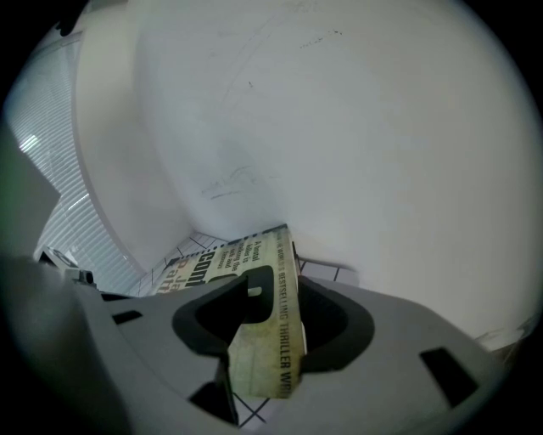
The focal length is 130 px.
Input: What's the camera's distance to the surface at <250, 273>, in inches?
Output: 4.5 in.
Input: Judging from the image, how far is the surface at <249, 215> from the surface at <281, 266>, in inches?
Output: 4.8 in.
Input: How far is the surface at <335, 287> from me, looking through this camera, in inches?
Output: 2.6 in.
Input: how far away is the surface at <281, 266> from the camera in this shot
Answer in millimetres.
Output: 112 mm.
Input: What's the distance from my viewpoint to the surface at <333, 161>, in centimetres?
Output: 10.0 cm.
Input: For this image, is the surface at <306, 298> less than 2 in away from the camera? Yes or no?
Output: No.
